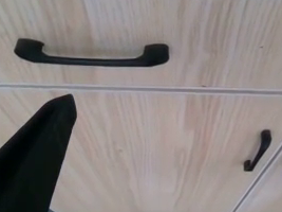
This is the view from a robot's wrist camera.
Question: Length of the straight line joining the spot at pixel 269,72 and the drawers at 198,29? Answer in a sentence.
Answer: I'd say 90 millimeters.

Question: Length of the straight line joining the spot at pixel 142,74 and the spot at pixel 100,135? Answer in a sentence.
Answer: I'd say 150 millimeters.

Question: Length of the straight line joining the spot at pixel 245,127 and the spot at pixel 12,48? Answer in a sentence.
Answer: I'd say 265 millimeters.

